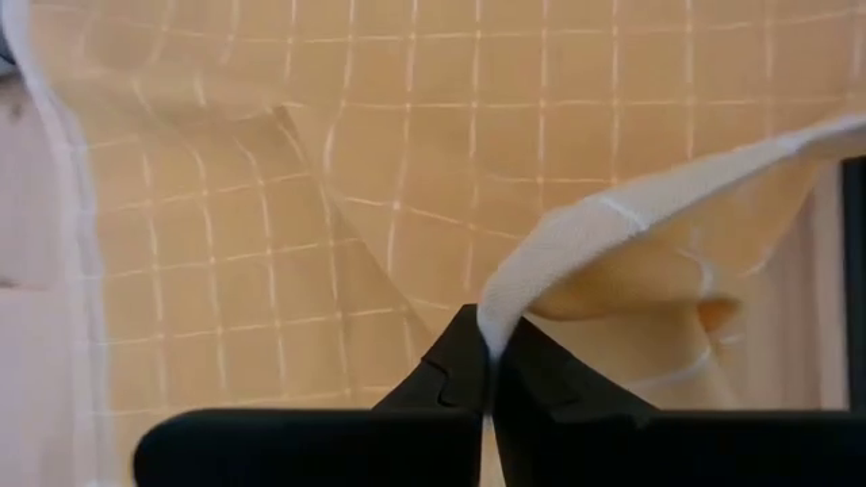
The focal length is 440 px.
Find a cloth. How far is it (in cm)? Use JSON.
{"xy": [322, 149], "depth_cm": 21.2}
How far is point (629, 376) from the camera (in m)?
0.178
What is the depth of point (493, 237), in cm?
19.6
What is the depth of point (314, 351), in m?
0.206
